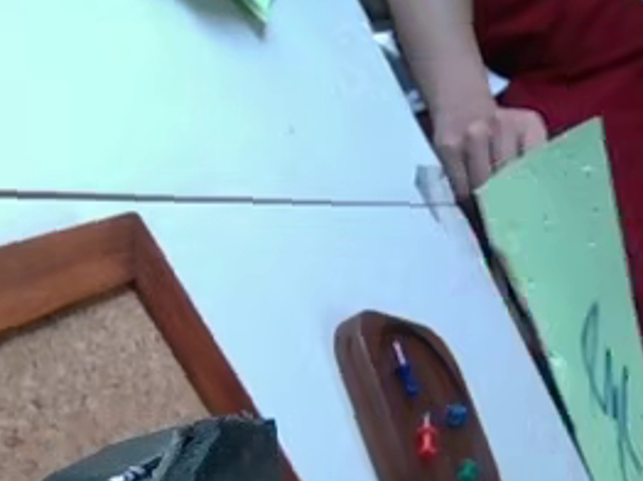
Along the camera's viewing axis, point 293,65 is 19.8 inches out.
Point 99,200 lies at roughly 11.7 inches from the camera.
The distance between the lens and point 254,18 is 19.3 inches.
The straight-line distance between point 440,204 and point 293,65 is 5.6 inches.
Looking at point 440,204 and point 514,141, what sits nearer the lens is point 440,204.
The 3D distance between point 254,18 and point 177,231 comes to 7.8 inches.
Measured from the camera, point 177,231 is 12.7 inches away.
